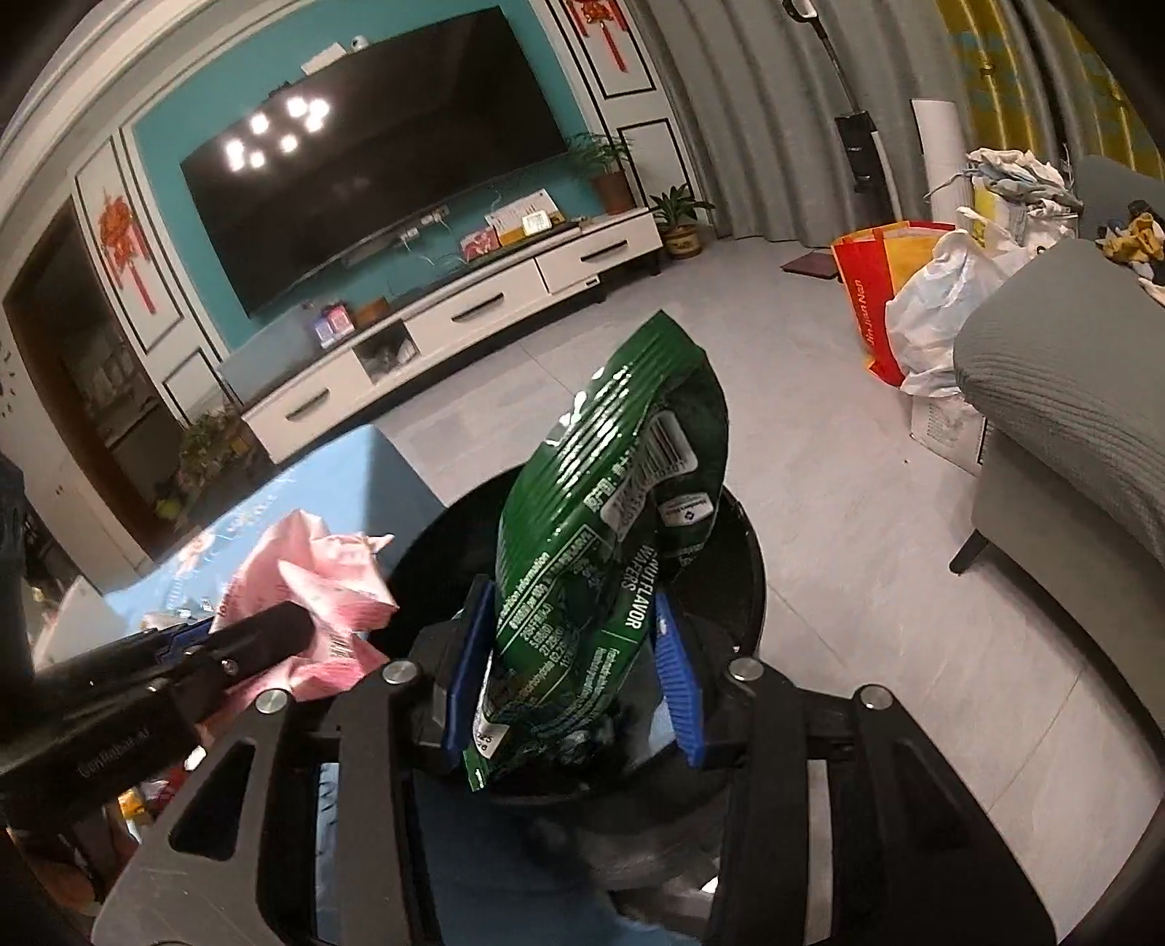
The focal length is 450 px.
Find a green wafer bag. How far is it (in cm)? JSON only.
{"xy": [612, 503], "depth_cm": 9.6}
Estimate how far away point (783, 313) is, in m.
1.284
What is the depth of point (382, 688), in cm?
7.0
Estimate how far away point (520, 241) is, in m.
1.786
